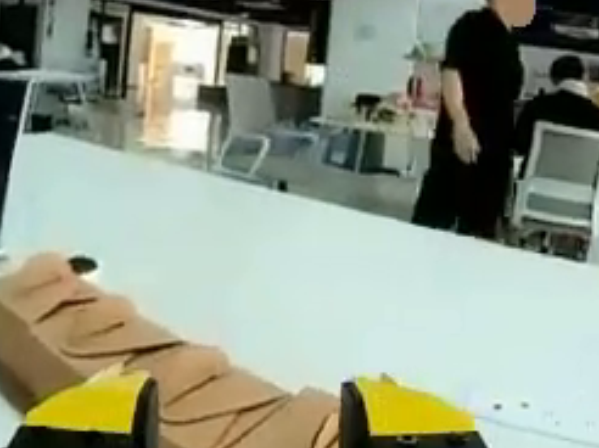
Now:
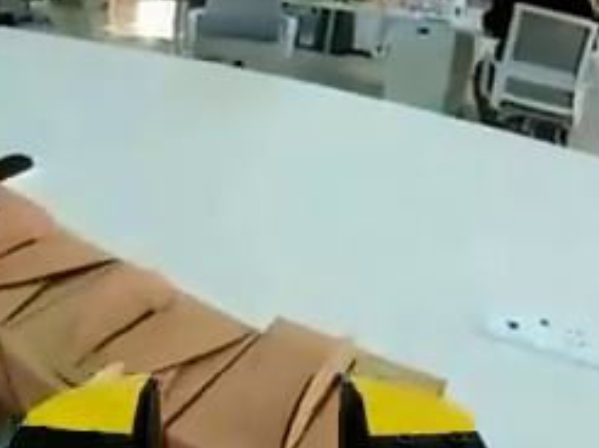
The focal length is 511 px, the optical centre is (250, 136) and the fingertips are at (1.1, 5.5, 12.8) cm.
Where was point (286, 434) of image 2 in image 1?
out of view
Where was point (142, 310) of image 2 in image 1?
[207, 376]
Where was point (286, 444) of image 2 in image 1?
out of view
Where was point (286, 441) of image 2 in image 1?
out of view
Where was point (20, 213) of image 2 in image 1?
[111, 303]
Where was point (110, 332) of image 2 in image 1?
[182, 390]
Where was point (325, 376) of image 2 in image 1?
[340, 406]
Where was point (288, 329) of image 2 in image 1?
[314, 393]
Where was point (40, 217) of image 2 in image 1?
[126, 307]
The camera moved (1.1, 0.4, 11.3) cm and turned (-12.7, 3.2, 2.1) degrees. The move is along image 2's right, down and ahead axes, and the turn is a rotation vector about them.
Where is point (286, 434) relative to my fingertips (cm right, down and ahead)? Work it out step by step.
In image 1: out of view, so can't triangulate
Estimated depth ~ 18.3 cm
Right of the camera ~ 1.4 cm
Down from the camera ~ 12.2 cm
Offset = (right, down, depth) - fingertips = (1.4, 12.2, 18.3) - (1.1, 5.5, 12.8) = (0.3, 6.7, 5.5) cm
Between the fingers? no
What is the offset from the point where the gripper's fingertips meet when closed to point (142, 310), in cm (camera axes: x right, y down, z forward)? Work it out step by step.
In image 1: (207, 376)
Lens distortion: too large to triangulate
Estimated depth ~ 24.8 cm
Right of the camera ~ -5.6 cm
Down from the camera ~ 9.0 cm
Offset = (right, down, depth) - fingertips = (-5.6, 9.0, 24.8) - (1.1, 5.5, 12.8) = (-6.7, 3.5, 12.0) cm
Between the fingers? no
